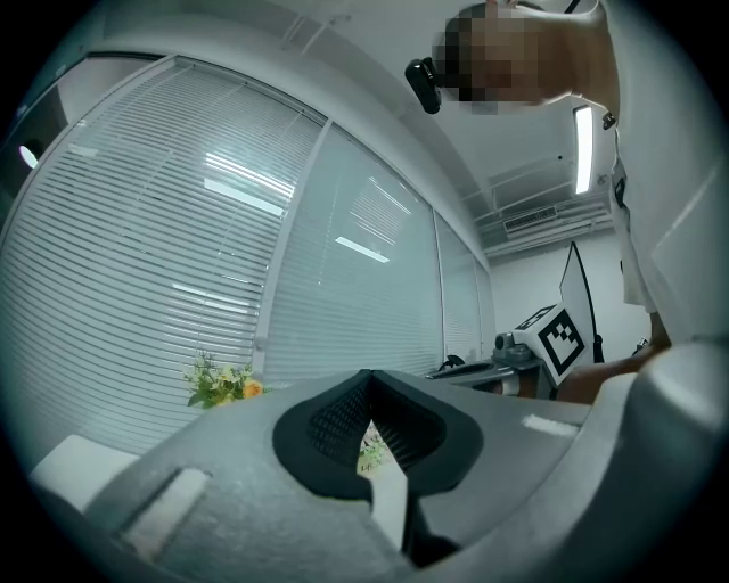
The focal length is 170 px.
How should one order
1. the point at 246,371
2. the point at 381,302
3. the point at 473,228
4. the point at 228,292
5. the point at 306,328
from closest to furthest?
the point at 246,371
the point at 228,292
the point at 306,328
the point at 381,302
the point at 473,228

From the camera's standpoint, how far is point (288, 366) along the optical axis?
0.477m

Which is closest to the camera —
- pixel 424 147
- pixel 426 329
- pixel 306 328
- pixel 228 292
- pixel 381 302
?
pixel 228 292

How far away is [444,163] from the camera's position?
2.007m

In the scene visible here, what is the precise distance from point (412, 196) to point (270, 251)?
1176mm

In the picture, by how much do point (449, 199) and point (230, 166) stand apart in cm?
221.4

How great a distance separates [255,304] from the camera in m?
0.447

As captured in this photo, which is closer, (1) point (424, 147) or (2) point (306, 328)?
(2) point (306, 328)

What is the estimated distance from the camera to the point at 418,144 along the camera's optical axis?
5.550 ft

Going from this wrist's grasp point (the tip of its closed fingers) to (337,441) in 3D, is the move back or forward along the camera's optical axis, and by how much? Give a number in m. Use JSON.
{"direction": "back", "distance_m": 0.045}

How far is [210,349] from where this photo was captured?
0.342m

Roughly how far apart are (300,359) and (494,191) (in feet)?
10.650

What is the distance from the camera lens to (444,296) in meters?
1.234

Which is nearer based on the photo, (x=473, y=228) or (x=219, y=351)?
(x=219, y=351)

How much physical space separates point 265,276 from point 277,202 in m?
0.283

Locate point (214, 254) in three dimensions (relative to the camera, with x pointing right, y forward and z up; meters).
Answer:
(-0.429, 0.389, 0.101)

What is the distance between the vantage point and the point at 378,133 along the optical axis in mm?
1100

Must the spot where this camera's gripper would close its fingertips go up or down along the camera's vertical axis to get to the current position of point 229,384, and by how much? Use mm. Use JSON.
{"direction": "down", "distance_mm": 127}

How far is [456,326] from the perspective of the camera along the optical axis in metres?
1.295

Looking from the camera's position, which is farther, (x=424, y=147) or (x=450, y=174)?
(x=450, y=174)

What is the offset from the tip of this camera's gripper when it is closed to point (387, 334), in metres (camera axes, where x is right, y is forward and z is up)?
(0.092, 0.668, -0.152)

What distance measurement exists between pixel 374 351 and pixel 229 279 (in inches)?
23.24

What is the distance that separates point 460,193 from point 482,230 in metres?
0.900

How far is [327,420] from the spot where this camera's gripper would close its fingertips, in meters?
0.053

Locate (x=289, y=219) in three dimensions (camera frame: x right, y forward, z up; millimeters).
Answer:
(-268, 550, 249)

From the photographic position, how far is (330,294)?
627mm

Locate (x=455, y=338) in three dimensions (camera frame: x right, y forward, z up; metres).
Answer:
(0.699, 1.240, -0.386)
